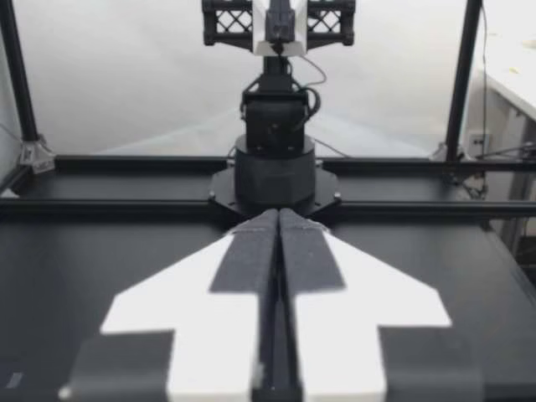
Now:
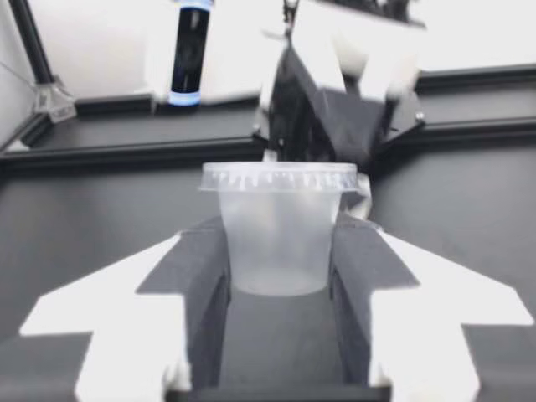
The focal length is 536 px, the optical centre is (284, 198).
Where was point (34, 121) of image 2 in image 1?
[20, 172]
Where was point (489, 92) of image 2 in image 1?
[392, 178]
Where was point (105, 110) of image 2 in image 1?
[81, 166]
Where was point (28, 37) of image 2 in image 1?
[22, 102]
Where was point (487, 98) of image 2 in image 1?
[389, 183]
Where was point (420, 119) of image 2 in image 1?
[337, 197]
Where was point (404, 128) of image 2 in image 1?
[324, 203]
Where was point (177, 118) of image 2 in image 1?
[145, 179]
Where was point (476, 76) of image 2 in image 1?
[383, 164]
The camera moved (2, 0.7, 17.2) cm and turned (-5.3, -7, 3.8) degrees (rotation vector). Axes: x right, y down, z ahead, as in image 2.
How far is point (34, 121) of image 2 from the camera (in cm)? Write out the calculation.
Same point in image 1: (20, 172)
Lens distortion: small
Without the rotation = (20, 172) rotated by (5.3, 7, -3.8) degrees = (93, 139)
Disparity in x = 93 - 34 = 59 px
Pixels from centre = 93 - 284 = -191 px
Depth = (focal length * move right - pixels from centre * move ahead) / disparity = (536 * 2 - (-191) * 17.2) / 59 = (1072 - (-3285.2)) / 59 = 4357.2 / 59 = 73.9 cm
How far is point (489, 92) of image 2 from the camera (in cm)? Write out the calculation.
Same point in image 1: (392, 178)
Lens distortion: small
Without the rotation = (392, 178) rotated by (5.3, 7, -3.8) degrees = (460, 117)
Disparity in x = 460 - 489 = -29 px
Pixels from centre = 460 - 284 = 176 px
Depth = (focal length * move right - pixels from centre * move ahead) / disparity = (536 * 2 - 176 * 17.2) / (-29) = (1072 - 3027.2) / (-29) = -1955.2 / (-29) = 67.4 cm
